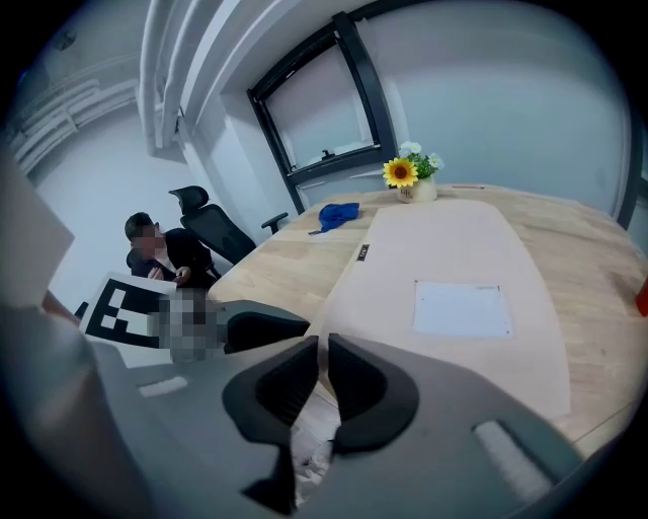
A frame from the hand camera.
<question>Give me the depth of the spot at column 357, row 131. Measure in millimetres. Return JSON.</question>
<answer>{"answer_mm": 786}</answer>
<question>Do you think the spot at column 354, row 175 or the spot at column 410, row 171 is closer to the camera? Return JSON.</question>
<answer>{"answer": "spot at column 410, row 171"}</answer>
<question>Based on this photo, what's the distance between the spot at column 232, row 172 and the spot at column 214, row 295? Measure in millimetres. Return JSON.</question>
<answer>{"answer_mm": 1322}</answer>
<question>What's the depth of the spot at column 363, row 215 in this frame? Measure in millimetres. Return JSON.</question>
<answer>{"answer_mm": 477}</answer>
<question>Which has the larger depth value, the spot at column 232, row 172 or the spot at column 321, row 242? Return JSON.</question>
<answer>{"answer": "spot at column 232, row 172"}</answer>
